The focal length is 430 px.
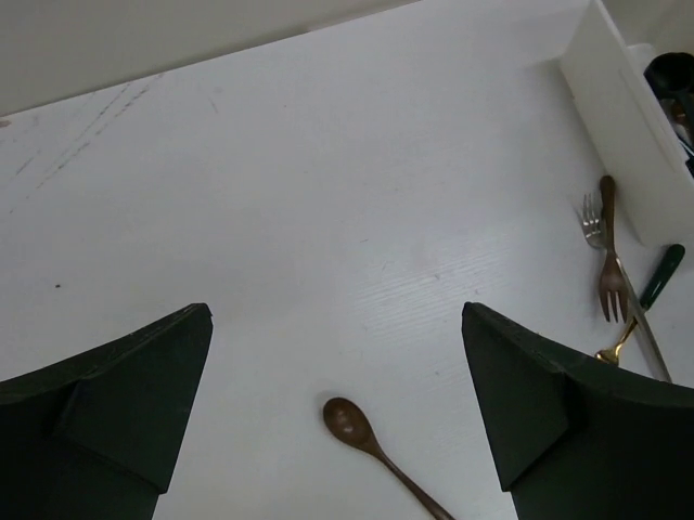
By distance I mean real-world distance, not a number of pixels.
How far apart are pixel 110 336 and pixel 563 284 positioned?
1.465ft

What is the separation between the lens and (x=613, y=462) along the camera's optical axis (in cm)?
6.5

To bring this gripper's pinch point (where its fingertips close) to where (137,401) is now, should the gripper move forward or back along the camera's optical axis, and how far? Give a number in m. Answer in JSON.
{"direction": "back", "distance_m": 0.049}

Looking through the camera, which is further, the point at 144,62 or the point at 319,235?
the point at 144,62

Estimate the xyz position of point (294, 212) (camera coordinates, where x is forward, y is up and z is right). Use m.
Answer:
(0.440, 0.055, -0.058)

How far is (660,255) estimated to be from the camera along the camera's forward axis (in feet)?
1.420

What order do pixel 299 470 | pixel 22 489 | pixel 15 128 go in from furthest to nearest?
pixel 15 128 > pixel 299 470 > pixel 22 489

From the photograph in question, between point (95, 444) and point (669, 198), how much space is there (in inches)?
18.44

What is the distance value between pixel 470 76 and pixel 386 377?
0.355m

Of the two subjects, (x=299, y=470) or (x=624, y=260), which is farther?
(x=624, y=260)

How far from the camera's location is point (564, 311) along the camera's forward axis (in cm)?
41.5

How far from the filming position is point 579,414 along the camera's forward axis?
0.075 meters

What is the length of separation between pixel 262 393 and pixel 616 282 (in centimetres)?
36.1

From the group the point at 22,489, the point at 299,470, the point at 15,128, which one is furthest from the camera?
the point at 15,128

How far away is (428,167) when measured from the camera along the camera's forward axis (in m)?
0.457

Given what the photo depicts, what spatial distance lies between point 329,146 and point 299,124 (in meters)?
0.043

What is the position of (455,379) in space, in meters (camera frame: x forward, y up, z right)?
(0.396, -0.106, 0.099)

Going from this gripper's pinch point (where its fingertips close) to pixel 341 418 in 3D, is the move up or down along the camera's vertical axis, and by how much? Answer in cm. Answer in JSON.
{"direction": "down", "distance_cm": 11.9}

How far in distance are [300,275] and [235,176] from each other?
0.131 m

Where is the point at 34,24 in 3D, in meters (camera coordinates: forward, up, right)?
(0.385, 0.221, -0.289)

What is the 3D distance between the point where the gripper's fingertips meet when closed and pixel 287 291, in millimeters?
273

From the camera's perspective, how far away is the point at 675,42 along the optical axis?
1.570 ft

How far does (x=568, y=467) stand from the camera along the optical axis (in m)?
0.079

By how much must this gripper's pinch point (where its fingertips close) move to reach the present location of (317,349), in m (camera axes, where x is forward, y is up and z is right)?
(0.253, -0.063, -0.025)

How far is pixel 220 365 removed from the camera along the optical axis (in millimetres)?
397

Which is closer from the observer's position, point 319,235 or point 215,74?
point 319,235

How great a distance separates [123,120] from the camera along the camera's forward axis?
467 millimetres
